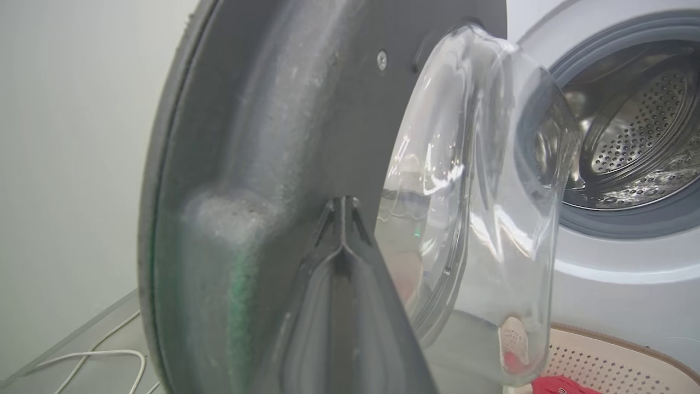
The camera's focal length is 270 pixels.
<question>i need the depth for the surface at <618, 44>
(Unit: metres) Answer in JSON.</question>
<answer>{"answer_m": 0.347}</answer>
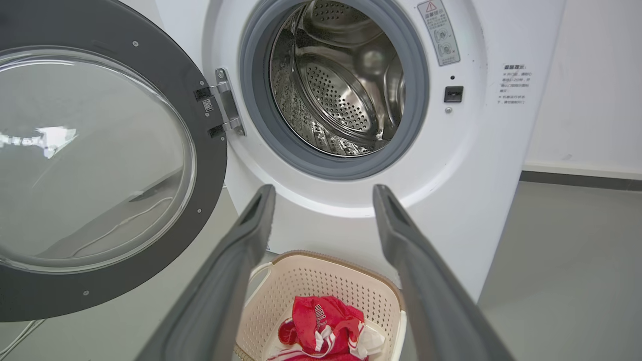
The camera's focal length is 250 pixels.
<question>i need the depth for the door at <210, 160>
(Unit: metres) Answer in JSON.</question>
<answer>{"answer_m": 0.505}</answer>
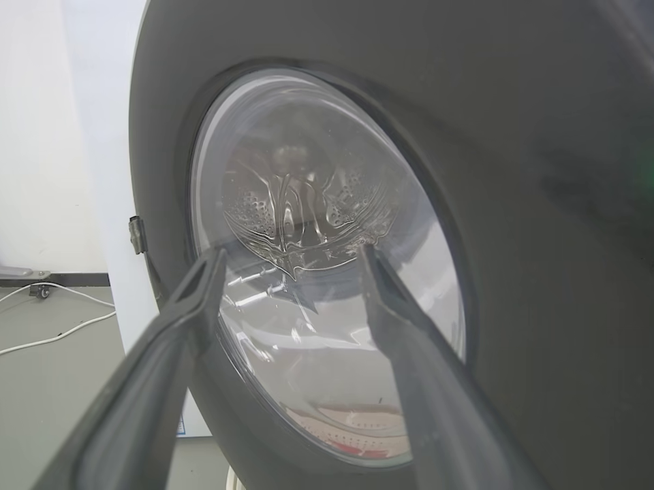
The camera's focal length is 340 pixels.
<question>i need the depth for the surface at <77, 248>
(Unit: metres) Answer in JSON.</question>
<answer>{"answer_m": 1.015}</answer>
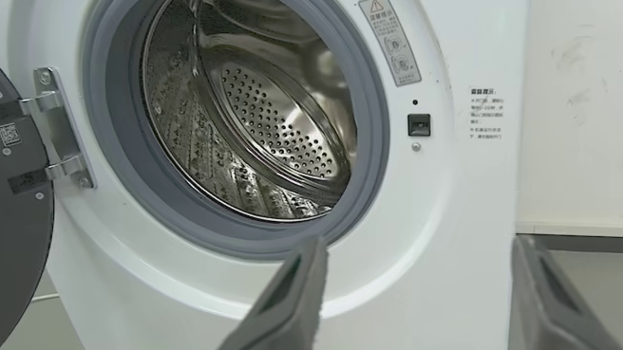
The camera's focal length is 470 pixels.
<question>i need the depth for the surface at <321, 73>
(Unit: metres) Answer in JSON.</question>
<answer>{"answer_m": 0.886}</answer>
